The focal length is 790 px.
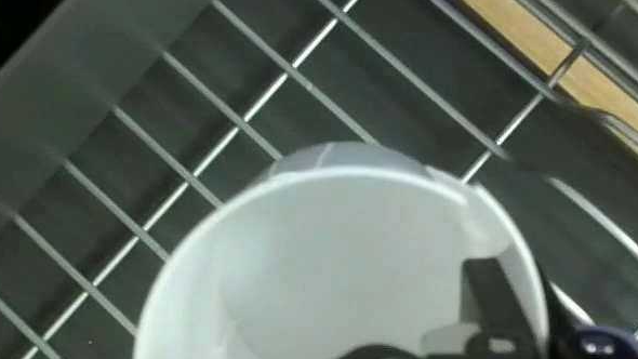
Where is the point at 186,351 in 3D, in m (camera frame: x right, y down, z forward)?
(-0.030, 0.040, 0.183)

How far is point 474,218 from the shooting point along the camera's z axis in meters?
0.174

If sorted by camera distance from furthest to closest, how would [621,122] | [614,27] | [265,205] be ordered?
[621,122] → [614,27] → [265,205]

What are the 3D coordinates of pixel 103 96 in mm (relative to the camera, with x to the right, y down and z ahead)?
(-84, -32, 317)

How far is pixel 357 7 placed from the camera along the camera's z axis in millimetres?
338

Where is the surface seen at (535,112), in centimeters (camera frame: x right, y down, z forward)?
(9.0, -2.7, 32.5)

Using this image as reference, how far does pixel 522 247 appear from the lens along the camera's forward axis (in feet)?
0.536

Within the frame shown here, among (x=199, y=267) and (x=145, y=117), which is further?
(x=145, y=117)

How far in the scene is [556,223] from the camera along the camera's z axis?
1.051 feet

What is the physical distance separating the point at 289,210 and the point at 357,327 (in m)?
0.036

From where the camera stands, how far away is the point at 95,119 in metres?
0.330

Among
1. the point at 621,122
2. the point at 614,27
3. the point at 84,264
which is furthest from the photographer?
the point at 84,264

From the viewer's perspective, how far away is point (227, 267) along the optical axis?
0.190m

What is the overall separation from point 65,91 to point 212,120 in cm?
7.3

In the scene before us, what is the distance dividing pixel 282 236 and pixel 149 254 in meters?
0.163

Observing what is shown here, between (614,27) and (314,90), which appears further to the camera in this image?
(314,90)

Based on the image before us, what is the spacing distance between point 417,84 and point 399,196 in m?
0.153

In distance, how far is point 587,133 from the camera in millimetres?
321

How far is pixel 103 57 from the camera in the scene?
0.940 feet

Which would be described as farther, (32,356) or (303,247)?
(32,356)

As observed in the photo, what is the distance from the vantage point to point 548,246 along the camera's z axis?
32.0 cm

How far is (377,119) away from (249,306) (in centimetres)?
15.5

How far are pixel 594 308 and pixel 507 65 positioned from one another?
0.106 meters
